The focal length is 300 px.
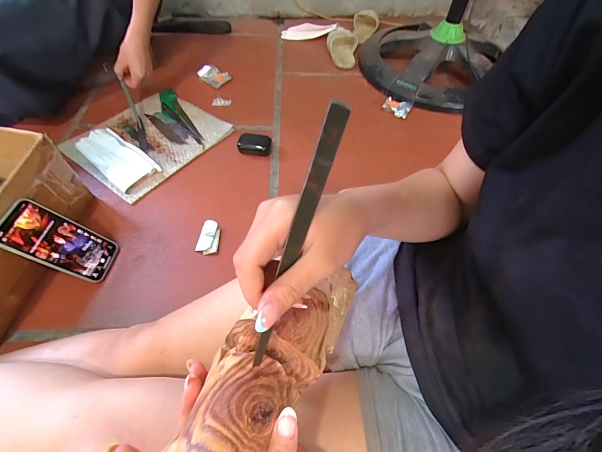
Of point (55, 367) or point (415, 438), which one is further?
point (55, 367)

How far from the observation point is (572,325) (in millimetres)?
194

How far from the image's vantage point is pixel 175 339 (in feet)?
1.130

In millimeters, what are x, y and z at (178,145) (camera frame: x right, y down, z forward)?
(-297, -194, 714)

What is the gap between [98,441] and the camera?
24.6cm

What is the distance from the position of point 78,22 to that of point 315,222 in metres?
0.817

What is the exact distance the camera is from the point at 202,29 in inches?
42.04

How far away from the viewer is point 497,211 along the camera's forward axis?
253mm

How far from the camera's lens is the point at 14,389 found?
29.6cm

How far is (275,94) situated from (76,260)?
2.126ft

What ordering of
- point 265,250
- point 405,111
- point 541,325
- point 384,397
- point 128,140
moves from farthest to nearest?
point 405,111, point 128,140, point 384,397, point 541,325, point 265,250

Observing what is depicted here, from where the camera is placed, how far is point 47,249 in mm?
461

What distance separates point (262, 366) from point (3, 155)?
0.662 metres

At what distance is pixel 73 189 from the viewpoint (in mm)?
567

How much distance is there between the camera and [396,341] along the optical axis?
0.338 metres

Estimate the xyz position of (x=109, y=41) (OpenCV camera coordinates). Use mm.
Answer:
(-501, -482, 773)

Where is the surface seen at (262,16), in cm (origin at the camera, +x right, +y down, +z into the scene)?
(-15.2, -81.5, 114.9)

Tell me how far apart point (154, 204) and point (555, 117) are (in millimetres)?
633

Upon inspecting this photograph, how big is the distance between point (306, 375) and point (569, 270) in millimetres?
207

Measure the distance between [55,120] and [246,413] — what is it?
0.899 meters

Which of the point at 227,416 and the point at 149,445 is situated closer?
the point at 227,416

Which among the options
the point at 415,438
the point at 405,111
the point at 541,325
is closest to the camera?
the point at 541,325
